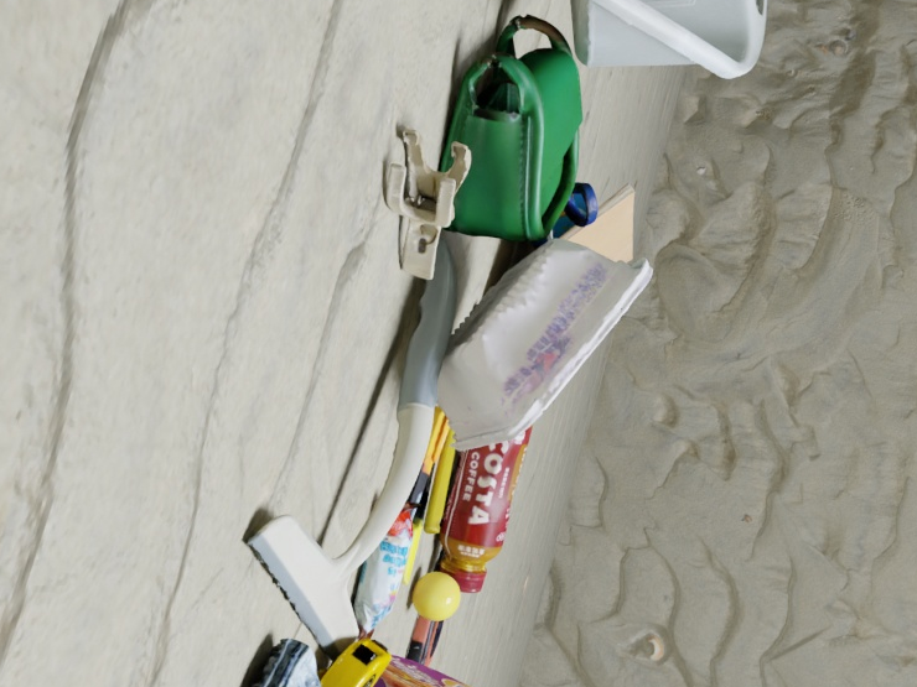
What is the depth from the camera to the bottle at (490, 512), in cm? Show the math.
Opposite edges: (499, 443), (461, 591)
Real size across the line of sight ≈ 13.3 cm
Apparent size = √((499 - 461)² + (591 - 443)²) = 153 px
Focal length ≈ 1140 px
Depth = focal length × real size / apparent size = 1140 × 13.3 / 153 = 99.1 cm
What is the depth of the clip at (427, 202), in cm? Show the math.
Opposite edges: (457, 142), (413, 277)
Real size across the line of sight ≈ 7.5 cm
Apparent size = √((457 - 413)² + (277 - 142)²) = 142 px
Depth = focal length × real size / apparent size = 1140 × 7.5 / 142 = 60.2 cm
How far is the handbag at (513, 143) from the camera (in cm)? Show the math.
Opposite edges: (524, 16), (504, 241)
Real size across the line of sight ≈ 13.9 cm
Apparent size = √((524 - 504)² + (241 - 16)²) = 226 px
Depth = focal length × real size / apparent size = 1140 × 13.9 / 226 = 70.1 cm
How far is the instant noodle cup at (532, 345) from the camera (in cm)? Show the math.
Opposite edges: (609, 259), (456, 448)
Real size across the line of sight ≈ 15.5 cm
Apparent size = √((609 - 456)² + (448 - 259)²) = 243 px
Depth = focal length × real size / apparent size = 1140 × 15.5 / 243 = 72.7 cm
